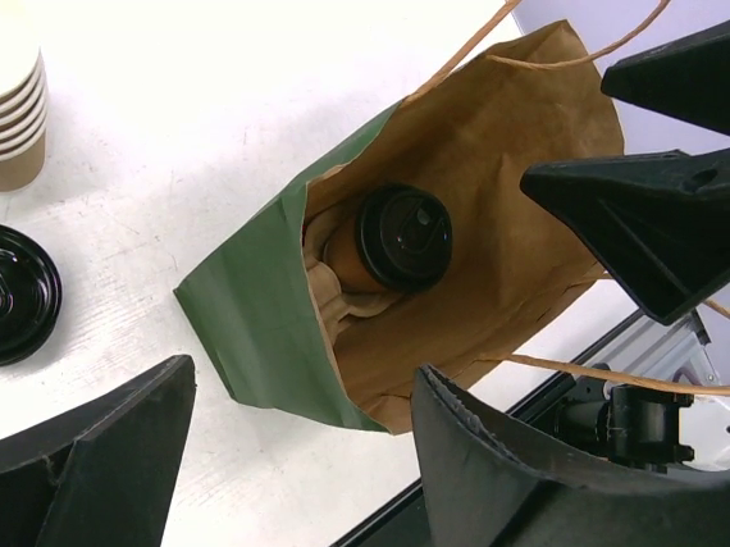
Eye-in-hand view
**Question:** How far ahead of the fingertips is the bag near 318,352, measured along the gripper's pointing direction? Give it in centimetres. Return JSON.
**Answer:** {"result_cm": 4.2}

